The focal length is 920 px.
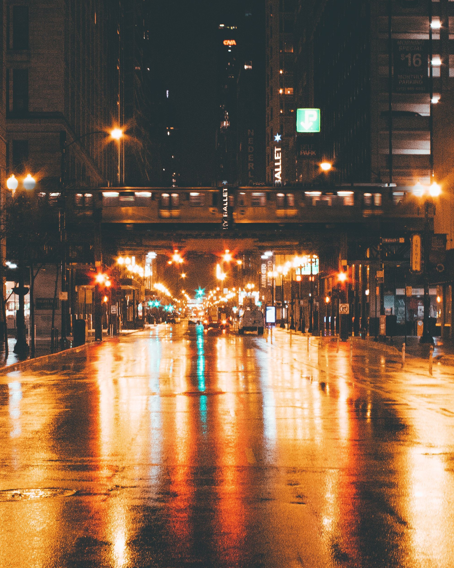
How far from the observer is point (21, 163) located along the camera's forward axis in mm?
74296

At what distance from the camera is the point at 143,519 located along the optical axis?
9.21 m

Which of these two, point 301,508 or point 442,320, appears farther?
point 442,320

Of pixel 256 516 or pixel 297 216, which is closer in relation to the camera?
pixel 256 516

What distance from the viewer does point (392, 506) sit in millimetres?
9796

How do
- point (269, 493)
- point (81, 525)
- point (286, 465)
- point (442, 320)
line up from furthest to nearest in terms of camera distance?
point (442, 320) → point (286, 465) → point (269, 493) → point (81, 525)

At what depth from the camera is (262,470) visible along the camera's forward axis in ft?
40.1

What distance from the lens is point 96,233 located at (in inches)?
2853

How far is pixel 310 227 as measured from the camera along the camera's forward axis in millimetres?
77746

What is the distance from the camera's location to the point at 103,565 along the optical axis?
24.4 feet

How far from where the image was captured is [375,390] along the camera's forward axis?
24495 mm

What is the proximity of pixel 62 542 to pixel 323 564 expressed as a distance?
236cm

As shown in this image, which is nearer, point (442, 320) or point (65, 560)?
point (65, 560)

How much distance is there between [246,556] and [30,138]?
71131 mm

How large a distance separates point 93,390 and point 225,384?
4130mm

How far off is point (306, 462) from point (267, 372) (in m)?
19.6

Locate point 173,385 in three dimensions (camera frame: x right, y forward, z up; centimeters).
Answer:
(-155, 2668, -292)

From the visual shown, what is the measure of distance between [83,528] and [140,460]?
166 inches

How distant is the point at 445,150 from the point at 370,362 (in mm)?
25457

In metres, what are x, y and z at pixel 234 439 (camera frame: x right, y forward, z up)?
(0.13, 15.12, -2.55)

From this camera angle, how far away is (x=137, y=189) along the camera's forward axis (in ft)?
248

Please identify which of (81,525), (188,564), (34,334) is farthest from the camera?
(34,334)

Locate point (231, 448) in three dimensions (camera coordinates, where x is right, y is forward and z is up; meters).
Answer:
(0.07, 14.19, -2.53)
